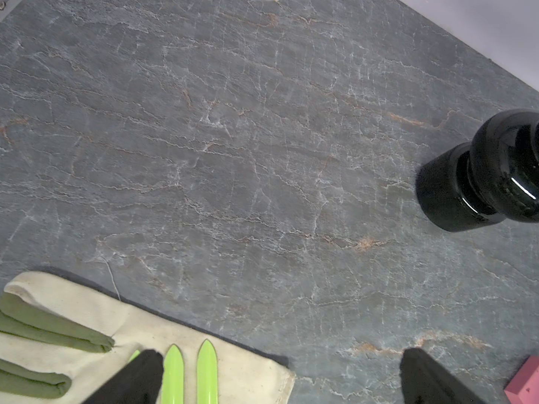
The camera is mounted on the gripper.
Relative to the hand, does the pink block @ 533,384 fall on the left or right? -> right
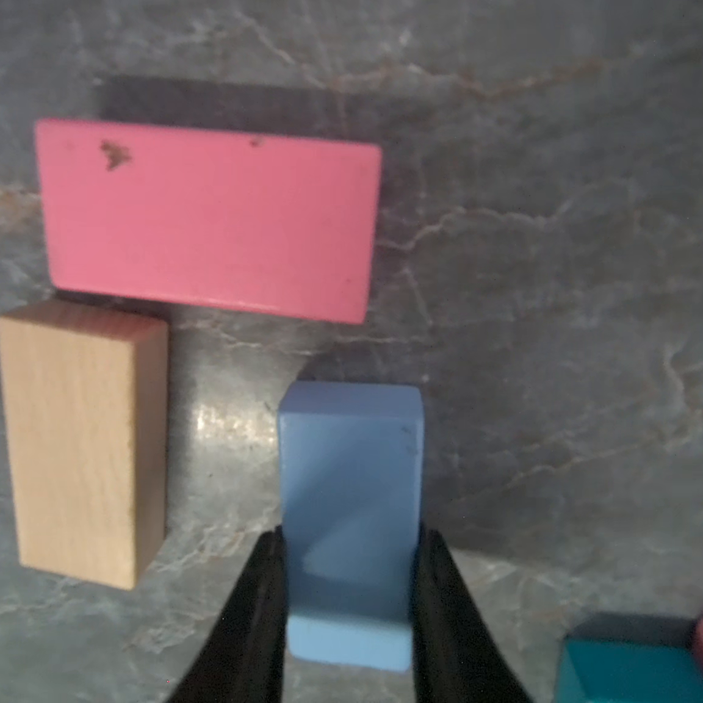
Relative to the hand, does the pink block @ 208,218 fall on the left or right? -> left
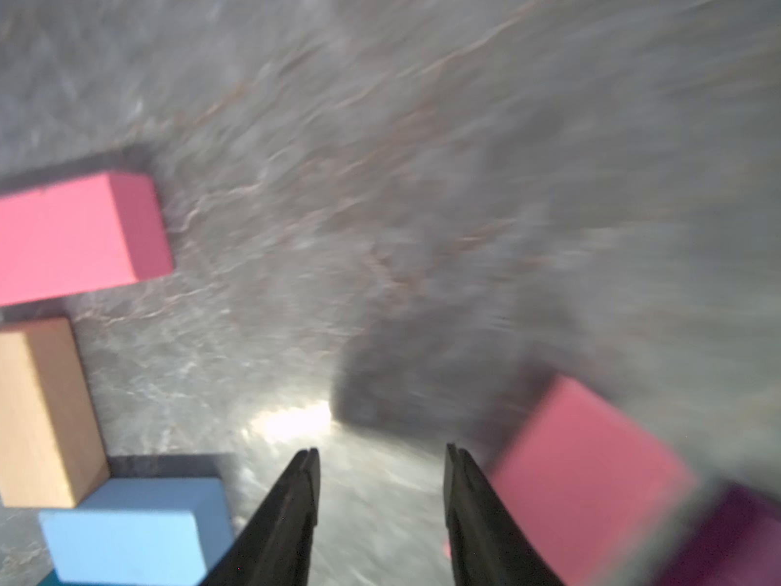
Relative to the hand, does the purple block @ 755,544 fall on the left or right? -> right
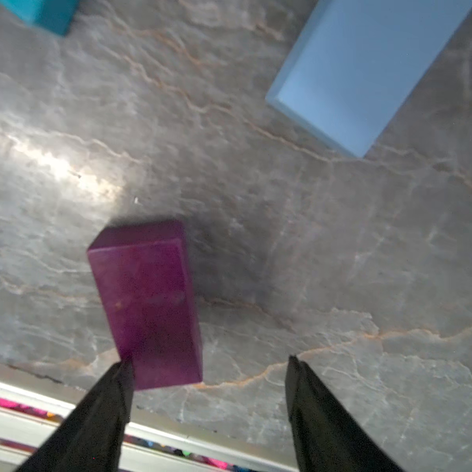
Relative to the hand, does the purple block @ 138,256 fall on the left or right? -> left
